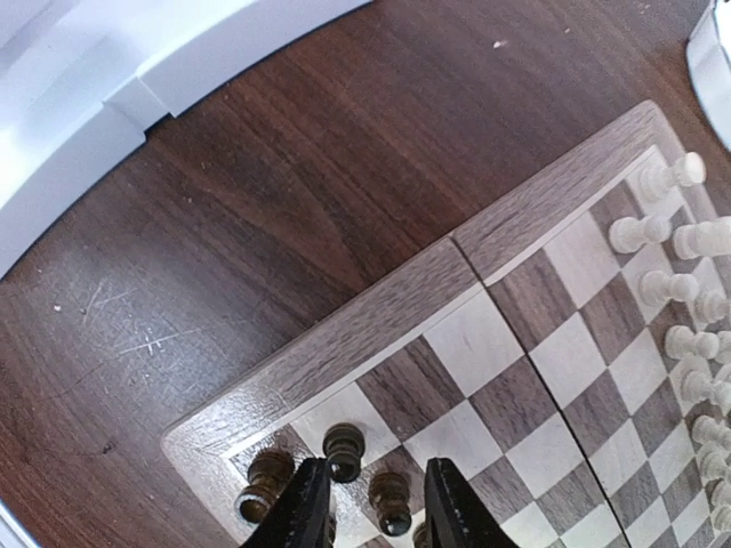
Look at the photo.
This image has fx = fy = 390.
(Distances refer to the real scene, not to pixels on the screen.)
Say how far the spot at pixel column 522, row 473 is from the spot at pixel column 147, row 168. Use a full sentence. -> Between the spot at pixel column 522, row 473 and the spot at pixel column 147, row 168, the distance is 216 mm.
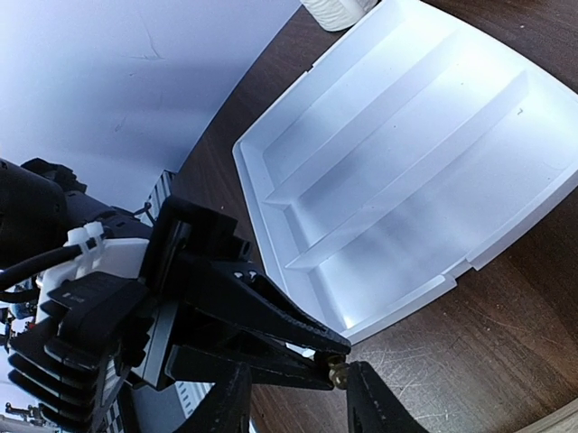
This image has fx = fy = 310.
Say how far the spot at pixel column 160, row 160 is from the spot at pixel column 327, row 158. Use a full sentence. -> Between the spot at pixel column 160, row 160 and the spot at pixel column 327, row 158, the distance is 464 mm.
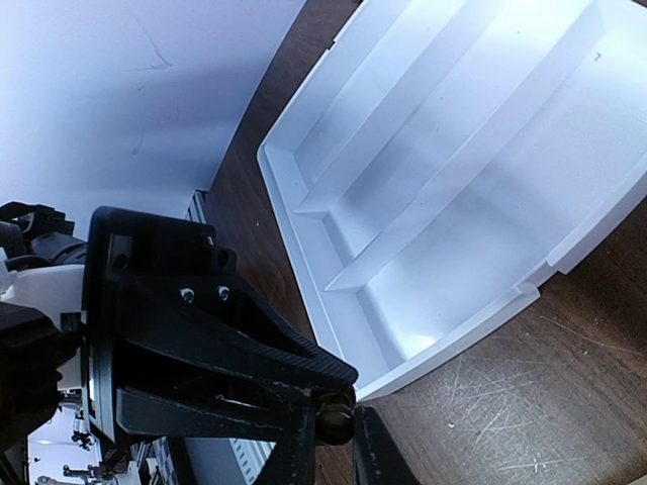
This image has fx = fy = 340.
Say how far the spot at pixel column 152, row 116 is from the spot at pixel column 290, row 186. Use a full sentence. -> Between the spot at pixel column 152, row 116 and the spot at pixel column 290, row 186, the distance is 362 mm.
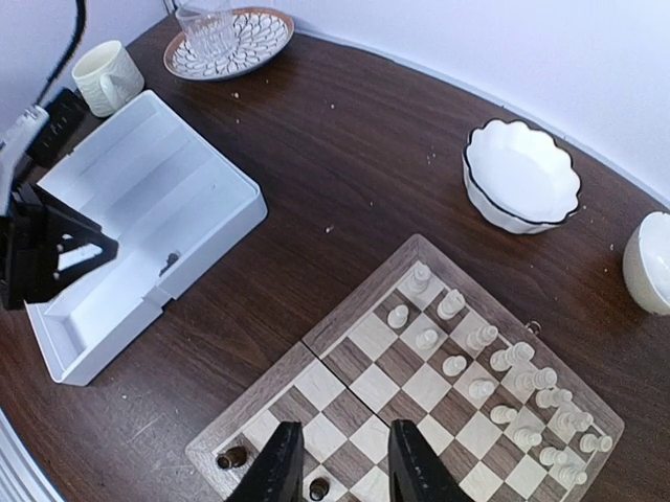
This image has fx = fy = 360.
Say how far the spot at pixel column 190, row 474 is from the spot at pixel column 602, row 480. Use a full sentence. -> Between the spot at pixel column 190, row 474 and the spot at pixel column 602, row 480, the distance is 396 mm.
